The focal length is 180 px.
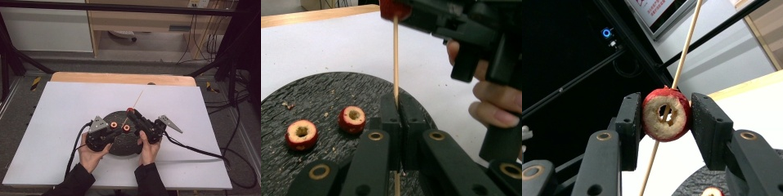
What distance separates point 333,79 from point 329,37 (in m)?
0.153

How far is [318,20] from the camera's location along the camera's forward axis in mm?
398

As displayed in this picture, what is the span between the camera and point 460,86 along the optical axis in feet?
1.091

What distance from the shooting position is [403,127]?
0.266 feet

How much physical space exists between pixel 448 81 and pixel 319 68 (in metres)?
0.227

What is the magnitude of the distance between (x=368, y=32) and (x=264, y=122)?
11.59 inches

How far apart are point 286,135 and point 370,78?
0.134 meters

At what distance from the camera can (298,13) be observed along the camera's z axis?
0.412 meters

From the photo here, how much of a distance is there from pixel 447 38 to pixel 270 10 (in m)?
2.053

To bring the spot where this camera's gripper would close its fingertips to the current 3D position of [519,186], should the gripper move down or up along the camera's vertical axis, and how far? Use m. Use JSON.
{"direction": "down", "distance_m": 0.018}

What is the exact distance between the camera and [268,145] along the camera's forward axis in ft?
0.522

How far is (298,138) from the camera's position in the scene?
16.0cm

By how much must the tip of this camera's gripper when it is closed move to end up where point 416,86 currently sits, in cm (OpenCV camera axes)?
(4.0, -2.6, 18.8)

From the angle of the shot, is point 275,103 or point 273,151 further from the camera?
point 275,103

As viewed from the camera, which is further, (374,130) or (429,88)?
(429,88)

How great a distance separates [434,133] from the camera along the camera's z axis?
0.074 m

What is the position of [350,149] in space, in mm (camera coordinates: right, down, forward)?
(-44, 54, 186)

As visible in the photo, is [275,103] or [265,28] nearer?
[275,103]

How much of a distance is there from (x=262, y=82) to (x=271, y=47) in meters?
0.088

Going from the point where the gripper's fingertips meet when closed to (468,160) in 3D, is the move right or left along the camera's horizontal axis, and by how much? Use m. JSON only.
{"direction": "right", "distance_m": 0.024}

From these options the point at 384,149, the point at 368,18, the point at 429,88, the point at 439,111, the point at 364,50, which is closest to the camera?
the point at 384,149

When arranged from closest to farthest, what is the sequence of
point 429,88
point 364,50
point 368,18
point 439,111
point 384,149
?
point 384,149 < point 439,111 < point 429,88 < point 364,50 < point 368,18

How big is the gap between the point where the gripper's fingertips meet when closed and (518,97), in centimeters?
9.1

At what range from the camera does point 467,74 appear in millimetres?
163

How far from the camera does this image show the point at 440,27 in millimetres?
142

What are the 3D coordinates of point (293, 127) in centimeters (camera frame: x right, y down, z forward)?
(-9.6, 2.8, 16.6)

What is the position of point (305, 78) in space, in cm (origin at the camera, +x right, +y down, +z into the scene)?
(-11.2, -2.6, 22.2)
